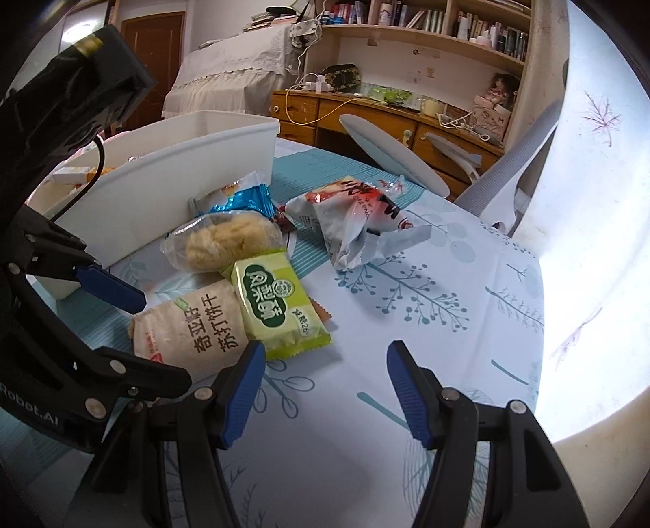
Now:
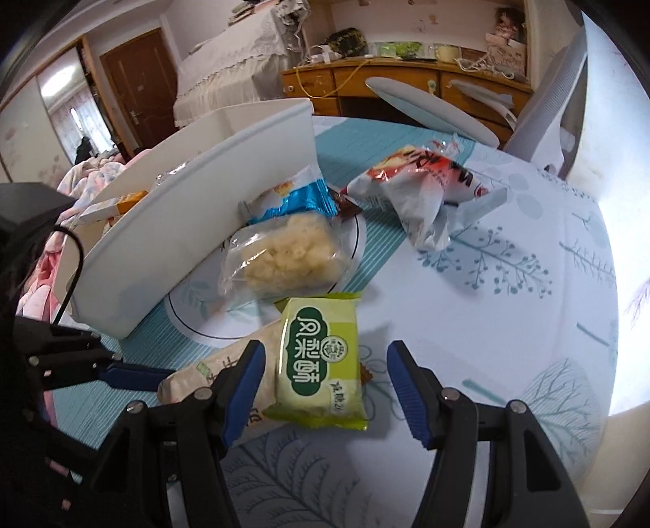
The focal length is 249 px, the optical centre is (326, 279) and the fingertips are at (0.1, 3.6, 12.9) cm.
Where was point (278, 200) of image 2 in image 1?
[224, 199]
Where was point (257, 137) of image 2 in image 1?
[224, 143]
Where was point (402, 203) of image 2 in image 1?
[328, 225]
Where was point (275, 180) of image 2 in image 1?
[224, 182]
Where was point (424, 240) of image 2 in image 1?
[339, 258]
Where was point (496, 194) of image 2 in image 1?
[419, 230]
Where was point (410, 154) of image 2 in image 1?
[347, 183]
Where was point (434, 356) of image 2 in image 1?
[335, 366]
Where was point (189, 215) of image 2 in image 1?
[145, 198]
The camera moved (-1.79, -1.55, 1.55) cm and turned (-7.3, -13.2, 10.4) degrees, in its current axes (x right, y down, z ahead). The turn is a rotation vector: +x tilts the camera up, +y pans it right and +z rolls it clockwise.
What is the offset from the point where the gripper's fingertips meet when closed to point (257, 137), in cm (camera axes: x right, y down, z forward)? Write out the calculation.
Same point in image 1: (224, 143)
Lens distortion: too large to triangulate
Depth by eye ~ 18.5 cm
Right of the camera ~ -6.0 cm
Down from the camera ~ -12.3 cm
Offset = (right, down, depth) - fingertips = (-6.0, -12.3, 18.5) - (0.1, 3.6, 12.9) = (-6.1, -15.9, 5.6) cm
Between the fingers? no
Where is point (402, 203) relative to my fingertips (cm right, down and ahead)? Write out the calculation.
Same point in image 1: (328, 225)
Lens distortion: too large to triangulate
Depth by eye ~ 15.4 cm
Right of the camera ~ 5.1 cm
Down from the camera ~ -5.1 cm
Offset = (right, down, depth) - fingertips = (5.1, -5.1, 15.4) - (0.1, 3.6, 12.9) = (5.0, -8.7, 2.5) cm
Between the fingers? no
